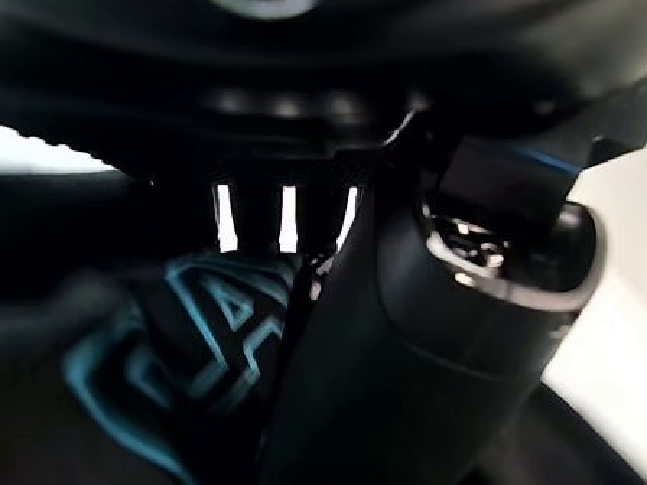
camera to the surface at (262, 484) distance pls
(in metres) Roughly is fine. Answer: ~0.08 metres
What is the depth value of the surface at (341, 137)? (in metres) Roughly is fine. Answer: ~0.06 metres
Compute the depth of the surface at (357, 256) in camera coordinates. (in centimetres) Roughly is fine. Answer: ~6 centimetres
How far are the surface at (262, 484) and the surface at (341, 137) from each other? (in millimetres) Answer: ~64 millimetres
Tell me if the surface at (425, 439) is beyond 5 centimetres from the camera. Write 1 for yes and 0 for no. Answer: 1
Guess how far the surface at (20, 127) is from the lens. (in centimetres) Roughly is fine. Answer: ~6 centimetres
